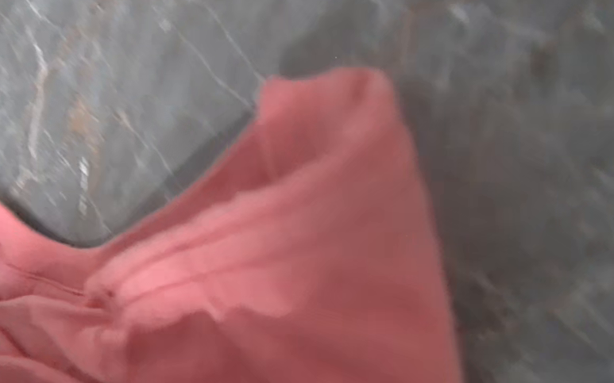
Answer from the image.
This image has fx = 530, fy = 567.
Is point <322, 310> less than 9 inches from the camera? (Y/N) Y
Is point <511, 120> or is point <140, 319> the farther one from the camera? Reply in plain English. Of the pair point <511, 120> and point <140, 319>, the one farther out is point <140, 319>.
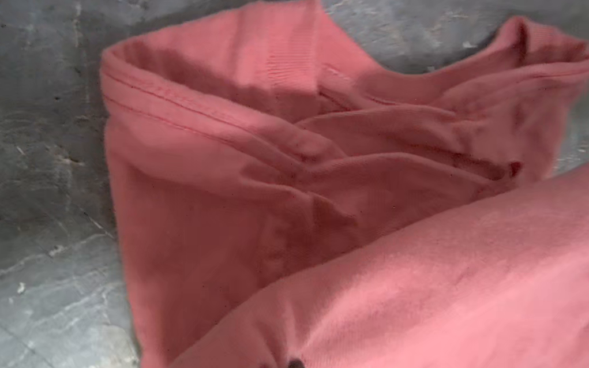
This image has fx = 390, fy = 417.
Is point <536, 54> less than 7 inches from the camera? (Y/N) N
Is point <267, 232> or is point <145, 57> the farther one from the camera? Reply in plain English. Of the pair point <267, 232> and point <145, 57>, the one farther out is point <267, 232>.
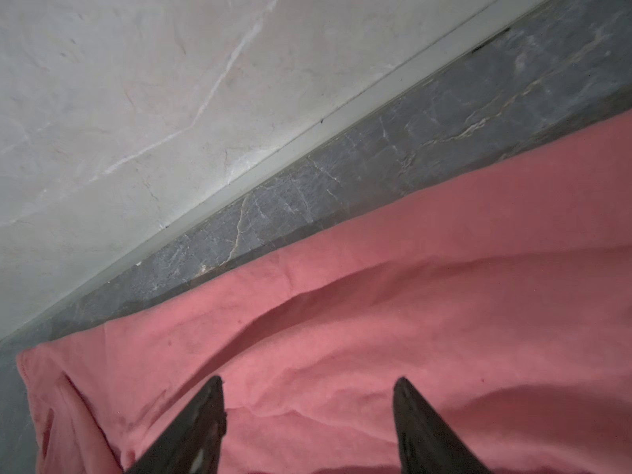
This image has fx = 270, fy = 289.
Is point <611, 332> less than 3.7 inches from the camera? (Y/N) N
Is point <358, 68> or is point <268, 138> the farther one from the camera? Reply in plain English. Of the pair point <358, 68> and point <268, 138>, the one farther out is point <268, 138>.
